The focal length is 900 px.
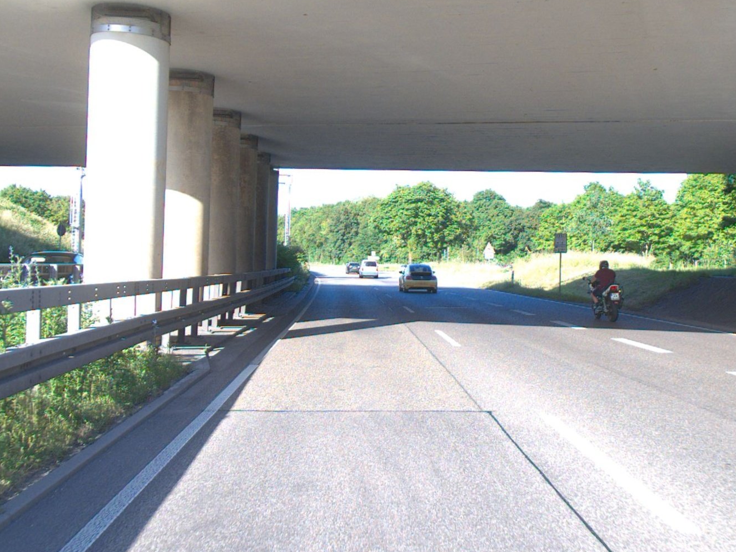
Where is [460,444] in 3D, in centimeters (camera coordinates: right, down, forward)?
(81, 140, 785)

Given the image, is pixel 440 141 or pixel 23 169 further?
pixel 23 169

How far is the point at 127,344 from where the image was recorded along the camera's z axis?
1001cm

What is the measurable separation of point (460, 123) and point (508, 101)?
161 inches

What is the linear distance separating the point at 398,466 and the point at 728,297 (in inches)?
1146

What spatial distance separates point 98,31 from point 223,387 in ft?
21.7

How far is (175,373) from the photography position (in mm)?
11429

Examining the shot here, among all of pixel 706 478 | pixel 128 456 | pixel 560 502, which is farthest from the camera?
pixel 128 456

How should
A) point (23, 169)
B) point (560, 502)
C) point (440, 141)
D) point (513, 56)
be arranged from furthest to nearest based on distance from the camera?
point (23, 169) → point (440, 141) → point (513, 56) → point (560, 502)

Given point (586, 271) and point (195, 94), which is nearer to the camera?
point (195, 94)

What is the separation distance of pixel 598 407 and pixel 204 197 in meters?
12.3

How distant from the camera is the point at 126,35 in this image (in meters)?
14.5

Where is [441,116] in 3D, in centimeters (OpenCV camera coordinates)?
(198, -410, 2413)

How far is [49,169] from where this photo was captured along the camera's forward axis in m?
47.8

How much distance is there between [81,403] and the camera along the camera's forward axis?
26.8ft

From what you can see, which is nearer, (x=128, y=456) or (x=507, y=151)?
(x=128, y=456)

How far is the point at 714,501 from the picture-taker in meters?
5.97

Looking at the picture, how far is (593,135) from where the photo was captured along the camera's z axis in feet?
85.9

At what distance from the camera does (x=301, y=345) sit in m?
17.4

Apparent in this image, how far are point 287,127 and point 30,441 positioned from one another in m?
21.7

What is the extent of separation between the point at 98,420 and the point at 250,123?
20064mm

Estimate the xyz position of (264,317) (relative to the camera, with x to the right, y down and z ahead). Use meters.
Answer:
(-2.95, 1.14, 25.68)

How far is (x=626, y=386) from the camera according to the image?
11589 millimetres
